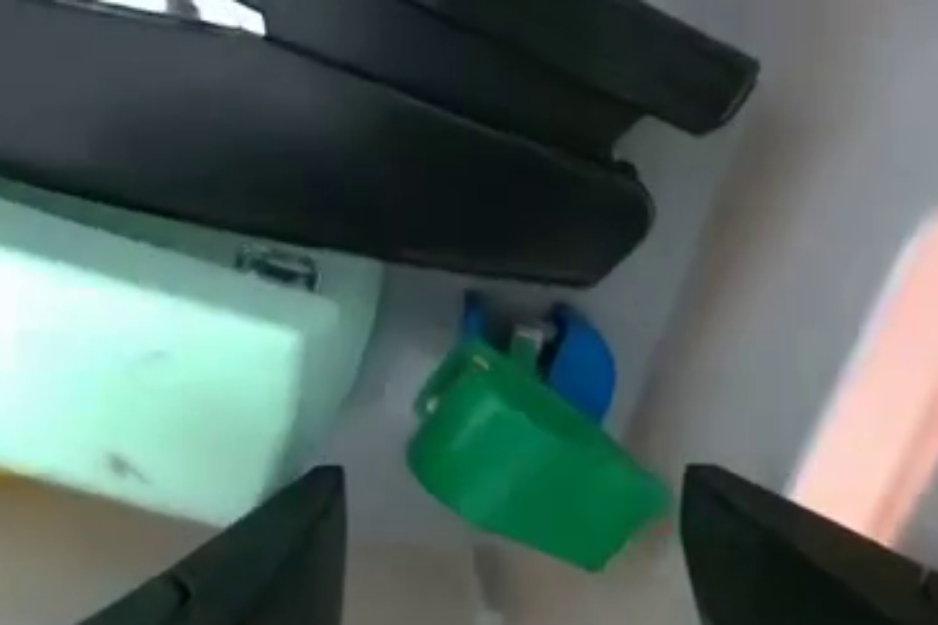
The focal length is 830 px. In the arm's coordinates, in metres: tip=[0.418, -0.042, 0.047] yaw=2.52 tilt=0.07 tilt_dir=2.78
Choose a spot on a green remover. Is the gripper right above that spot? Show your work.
Green remover: pixel (533, 466)
Spot straight below the gripper: (489, 425)
Error right in the picture: about 0.007 m
Error up in the picture: about -0.008 m
Picture right, in the arm's axes = (cos(yaw), sin(yaw)) = (cos(2.52), sin(2.52)) = (-0.813, 0.582)
Picture up, in the arm's axes = (-sin(yaw), cos(yaw)) = (-0.582, -0.813)
Move = error right * picture right + error up * picture up = 0.007 * (-0.813, 0.582) + (-0.008) * (-0.582, -0.813) = (-0.001, 0.011) m
Goal = tip + move = (0.418, -0.042) + (-0.001, 0.011) = (0.417, -0.031) m
Length of the move = sqrt((-0.001)^2 + 0.011^2) = 0.011 m
Lined up (within 0.02 m)? 0.011 < 0.02, so yes
